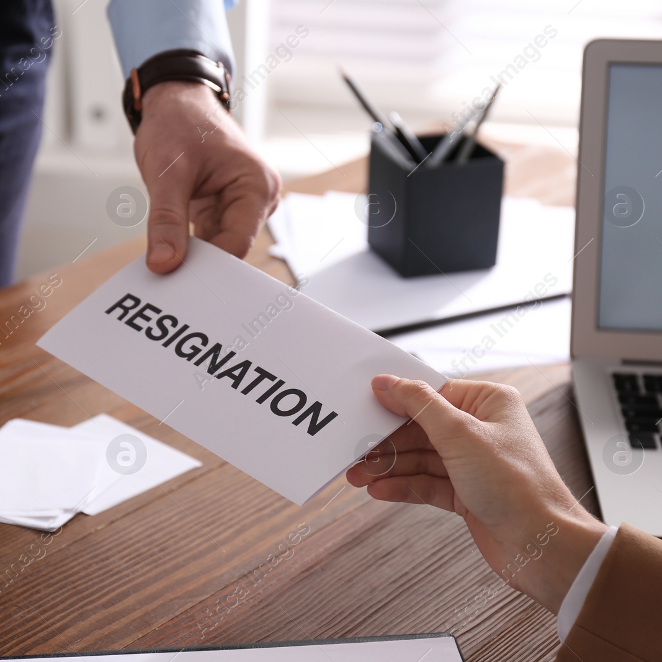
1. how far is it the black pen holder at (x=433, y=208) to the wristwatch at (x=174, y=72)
0.231 m
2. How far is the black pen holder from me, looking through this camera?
0.946 m
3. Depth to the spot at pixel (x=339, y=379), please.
0.643 m
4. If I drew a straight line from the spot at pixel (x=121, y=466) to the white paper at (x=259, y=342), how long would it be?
0.129 m
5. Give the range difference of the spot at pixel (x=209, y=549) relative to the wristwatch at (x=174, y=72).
-0.140 m
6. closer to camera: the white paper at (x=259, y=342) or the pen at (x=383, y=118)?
the white paper
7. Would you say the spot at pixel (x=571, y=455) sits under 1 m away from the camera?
yes
